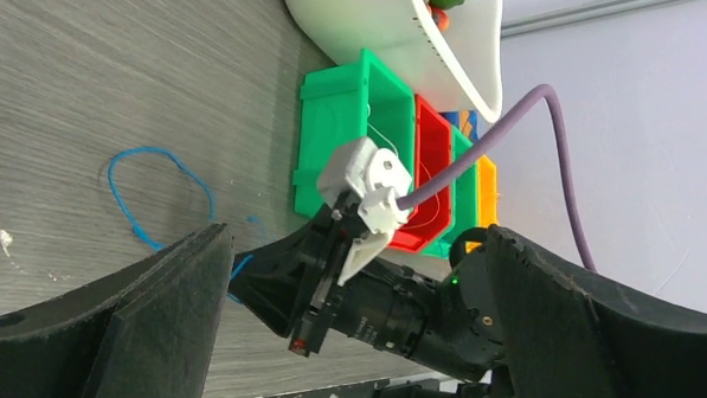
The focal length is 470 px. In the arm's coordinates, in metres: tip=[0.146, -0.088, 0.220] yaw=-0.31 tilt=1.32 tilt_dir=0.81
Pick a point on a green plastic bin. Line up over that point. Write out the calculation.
Green plastic bin: at (355, 100)
Spot straight below the gripper: (26, 247)
Error right in the image ≈ 0.224 m
Error up in the image ≈ 0.142 m
Image right, in the arm's axes = (cos(yaw), sin(yaw)) = (cos(-0.31), sin(-0.31)) = (0.952, -0.305)
Image up, in the arm's axes = (-sin(yaw), cos(yaw)) = (0.305, 0.952)
Move = error right * image right + error up * image up = 0.224 * (0.952, -0.305) + 0.142 * (0.305, 0.952) = (0.257, 0.067) m
Target = tip + move = (0.146, -0.088) + (0.257, 0.067) = (0.403, -0.021) m
Distance to move = sqrt(0.257^2 + 0.067^2) = 0.266 m
Already lined up (within 0.02 m)? 0.266 >= 0.02, so no
